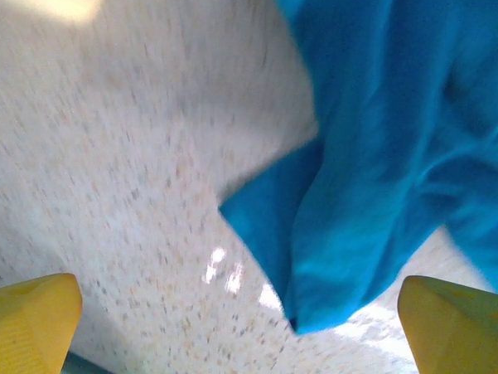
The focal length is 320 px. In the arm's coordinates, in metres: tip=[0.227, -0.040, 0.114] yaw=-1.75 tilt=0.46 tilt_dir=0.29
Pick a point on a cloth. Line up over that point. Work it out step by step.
Cloth: pixel (399, 50)
Going straight down, the gripper lands at: (276, 222)
Gap right in the image ≈ 0.060 m
Gap up in the image ≈ 0.089 m
Image right, in the arm's axes = (cos(yaw), sin(yaw)) = (cos(-1.75), sin(-1.75)) = (-0.178, -0.984)
Image up, in the arm's axes = (-sin(yaw), cos(yaw)) = (0.984, -0.178)
Move = gap right × image right + gap up × image up = 0.060 × (-0.178, -0.984) + 0.089 × (0.984, -0.178) = (0.077, -0.075) m
Goal = tip + move = (0.227, -0.040) + (0.077, -0.075) = (0.304, -0.115) m
Distance to move = √(0.077² + (-0.075)²) = 0.107 m
Lined up before the move (within 0.02 m)? 0.107 ≥ 0.02, so no
